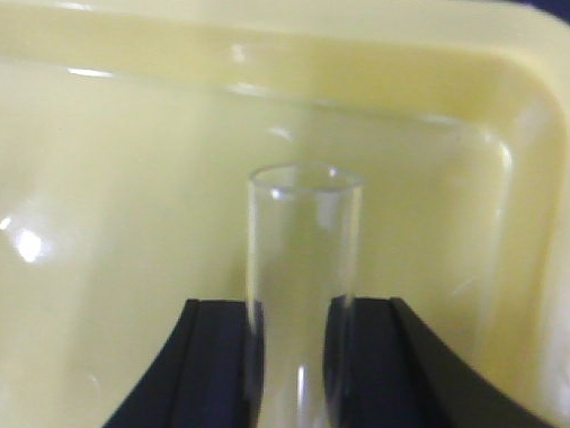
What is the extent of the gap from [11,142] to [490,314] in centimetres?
18.7

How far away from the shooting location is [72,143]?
0.21m

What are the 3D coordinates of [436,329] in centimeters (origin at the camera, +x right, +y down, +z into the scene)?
(4.4, 3.3, 16.2)

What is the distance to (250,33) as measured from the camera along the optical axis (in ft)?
0.53

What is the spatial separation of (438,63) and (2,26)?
159 mm

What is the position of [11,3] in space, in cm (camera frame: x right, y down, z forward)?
(-9.3, -7.2, 19.0)

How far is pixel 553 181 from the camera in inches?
5.36

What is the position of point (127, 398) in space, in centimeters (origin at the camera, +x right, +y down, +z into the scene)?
(-2.4, 2.8, 8.5)

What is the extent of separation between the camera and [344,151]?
0.586 ft

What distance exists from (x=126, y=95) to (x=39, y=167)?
0.147 feet

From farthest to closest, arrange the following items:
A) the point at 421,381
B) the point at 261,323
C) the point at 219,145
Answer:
the point at 219,145 → the point at 261,323 → the point at 421,381

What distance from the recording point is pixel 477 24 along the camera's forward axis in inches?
5.57

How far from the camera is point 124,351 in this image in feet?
0.63

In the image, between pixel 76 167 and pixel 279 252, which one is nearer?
pixel 279 252

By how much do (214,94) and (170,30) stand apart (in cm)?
3.0

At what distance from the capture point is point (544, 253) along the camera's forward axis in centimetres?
13.4

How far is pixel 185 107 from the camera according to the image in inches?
7.85

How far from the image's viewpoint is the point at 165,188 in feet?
0.65

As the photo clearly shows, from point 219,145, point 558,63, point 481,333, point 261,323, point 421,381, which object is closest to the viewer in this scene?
point 421,381

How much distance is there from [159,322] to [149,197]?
44mm

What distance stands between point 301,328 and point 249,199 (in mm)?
72

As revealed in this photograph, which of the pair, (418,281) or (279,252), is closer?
(279,252)

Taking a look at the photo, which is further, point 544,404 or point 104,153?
point 104,153
